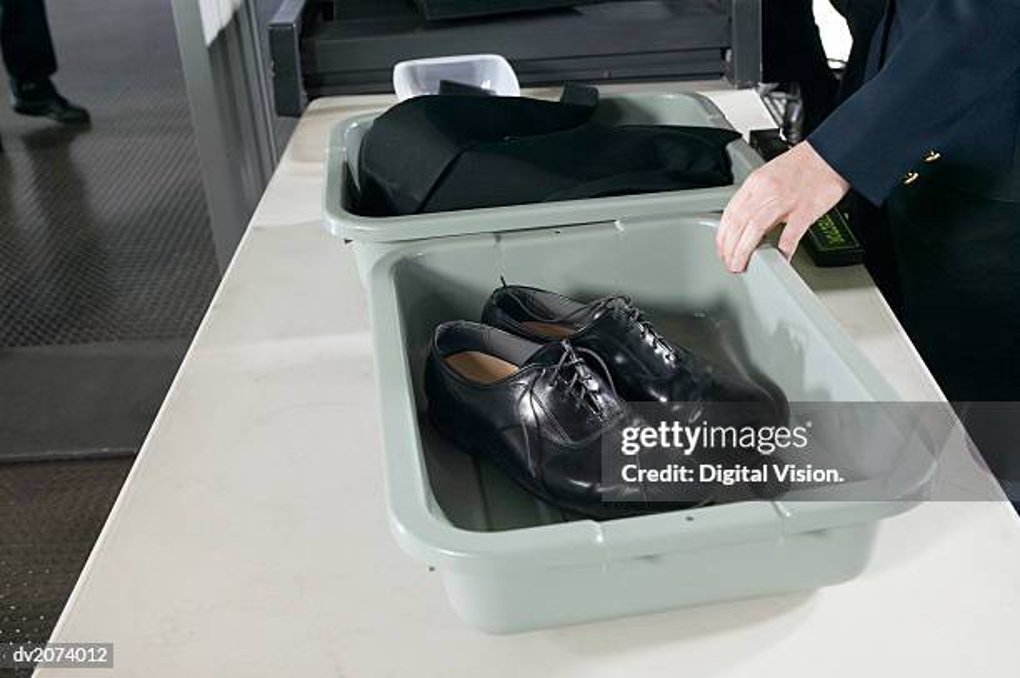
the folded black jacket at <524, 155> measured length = 0.37 m
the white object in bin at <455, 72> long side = 0.16 m
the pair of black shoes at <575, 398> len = 0.29 m
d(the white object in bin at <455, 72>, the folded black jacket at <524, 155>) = 0.49 m
